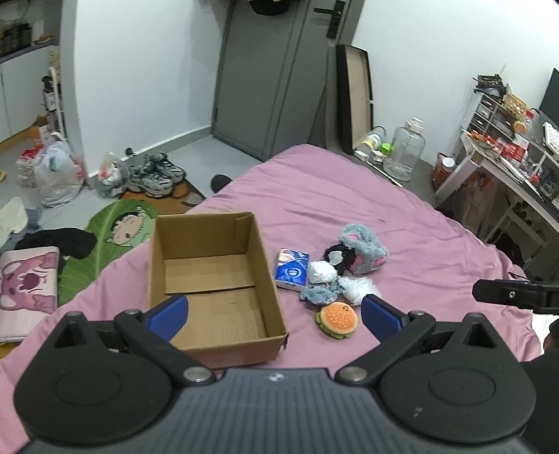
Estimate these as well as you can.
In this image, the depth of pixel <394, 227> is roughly 607 millimeters.
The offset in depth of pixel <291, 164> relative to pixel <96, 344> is 647 millimeters.
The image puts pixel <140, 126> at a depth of 1224 millimeters.
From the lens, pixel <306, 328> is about 385 millimeters away.
